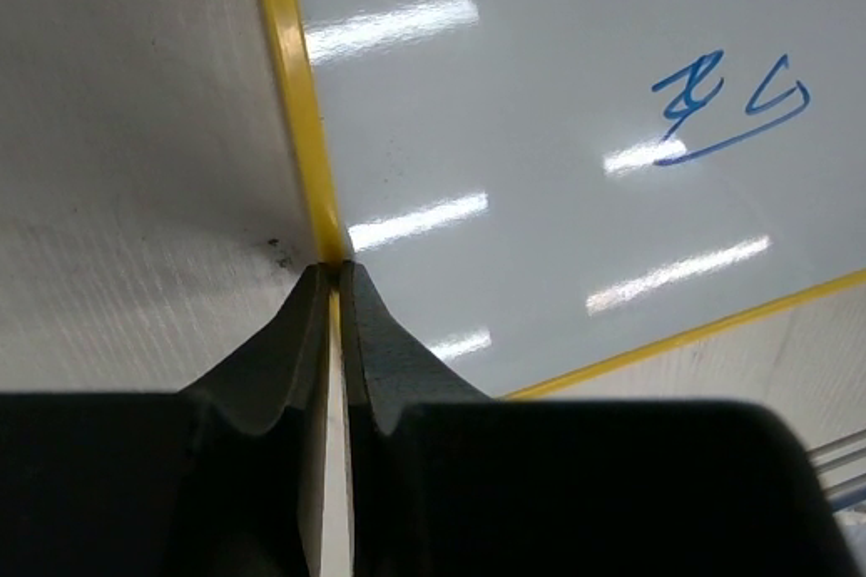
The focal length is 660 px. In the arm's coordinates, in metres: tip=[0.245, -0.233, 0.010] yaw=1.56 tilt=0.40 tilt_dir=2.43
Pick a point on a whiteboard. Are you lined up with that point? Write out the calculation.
Whiteboard: at (589, 10)
Spot straight below the gripper: (328, 261)
Error right in the picture ≈ 0.056 m
Error up in the picture ≈ 0.055 m
Picture right, in the arm's axes = (cos(yaw), sin(yaw)) = (cos(1.56), sin(1.56)) = (0.011, 1.000)
Picture up, in the arm's axes = (-sin(yaw), cos(yaw)) = (-1.000, 0.011)
Move = error right · picture right + error up · picture up = 0.056 · (0.011, 1.000) + 0.055 · (-1.000, 0.011) = (-0.054, 0.057) m
Goal = tip + move = (0.245, -0.233) + (-0.054, 0.057) = (0.191, -0.176) m
Distance to move = √((-0.054)² + 0.057²) = 0.079 m
Lined up (within 0.02 m)? 0.079 ≥ 0.02, so no
